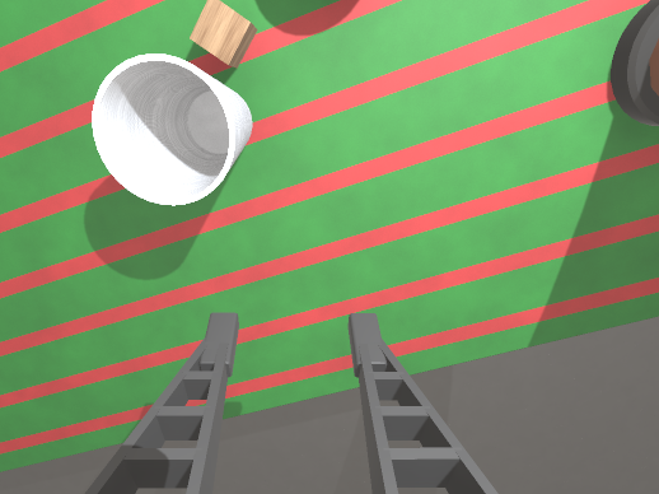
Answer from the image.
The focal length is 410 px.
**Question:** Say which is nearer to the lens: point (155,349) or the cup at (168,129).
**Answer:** Pretty sure it's the cup at (168,129).

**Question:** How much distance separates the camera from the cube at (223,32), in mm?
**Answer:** The cube at (223,32) sits about 265 millimeters away.

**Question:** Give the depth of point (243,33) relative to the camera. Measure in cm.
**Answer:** Roughly 26.6 centimeters from the viewpoint.

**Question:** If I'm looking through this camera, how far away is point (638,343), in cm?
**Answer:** Around 138.6 centimeters.

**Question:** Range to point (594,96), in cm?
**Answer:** Around 30.9 centimeters.

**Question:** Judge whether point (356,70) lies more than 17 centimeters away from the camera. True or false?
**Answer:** true

